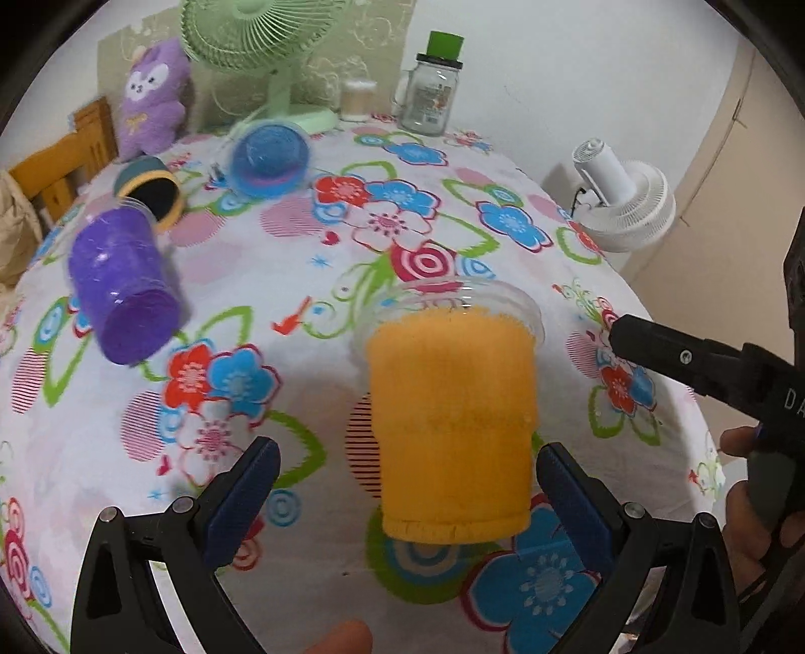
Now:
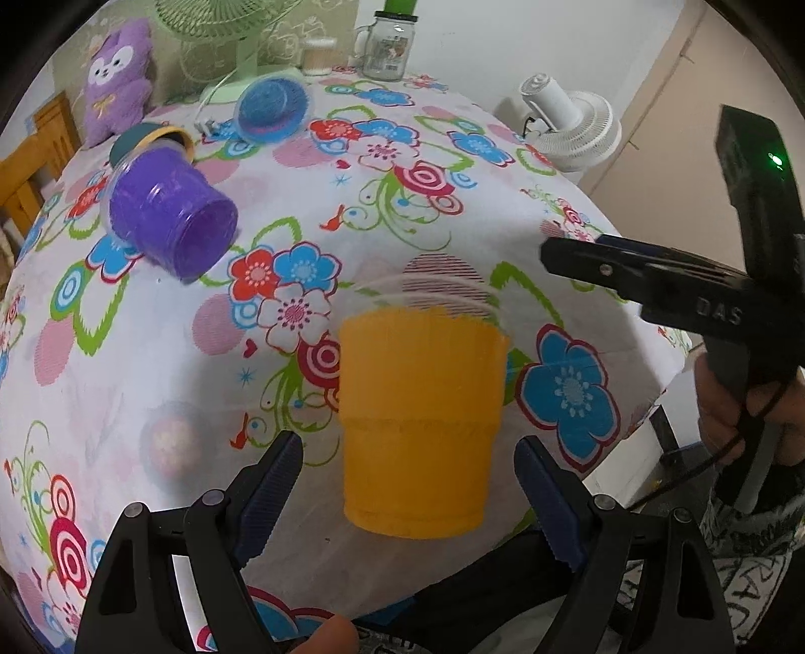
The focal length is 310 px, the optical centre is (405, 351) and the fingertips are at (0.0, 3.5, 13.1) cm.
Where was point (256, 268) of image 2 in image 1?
[191, 370]
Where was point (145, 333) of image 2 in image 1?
[83, 407]
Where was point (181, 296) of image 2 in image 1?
[121, 380]
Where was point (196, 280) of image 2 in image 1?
[136, 367]
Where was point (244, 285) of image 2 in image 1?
[174, 388]
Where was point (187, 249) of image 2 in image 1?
[117, 337]
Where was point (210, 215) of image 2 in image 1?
[139, 305]
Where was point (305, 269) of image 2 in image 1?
[239, 383]
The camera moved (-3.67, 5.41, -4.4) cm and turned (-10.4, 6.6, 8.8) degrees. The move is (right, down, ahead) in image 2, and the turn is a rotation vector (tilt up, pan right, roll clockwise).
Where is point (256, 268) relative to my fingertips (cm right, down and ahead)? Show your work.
Same point in image 1: (191, 370)
Lens distortion: too large to triangulate
Depth ≈ 16.6 cm
Right of the camera ≈ -8.9 cm
Down from the camera ≈ -4.9 cm
Offset = (right, down, depth) - fingertips = (-8.9, -4.9, 16.6) - (0.0, 3.5, 13.1) = (-8.9, -8.4, 3.5) cm
Would closing now pinch that exact spot? no
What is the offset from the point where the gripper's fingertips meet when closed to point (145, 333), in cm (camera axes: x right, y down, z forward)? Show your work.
Same point in image 1: (83, 407)
Lens distortion: too large to triangulate
Depth ≈ 13.3 cm
Right of the camera ≈ -15.2 cm
Down from the camera ≈ -1.0 cm
Offset = (right, down, depth) - fingertips = (-15.2, -1.0, 13.3) - (0.0, 3.5, 13.1) = (-15.2, -4.5, 0.2) cm
Would closing now pinch that exact spot? no
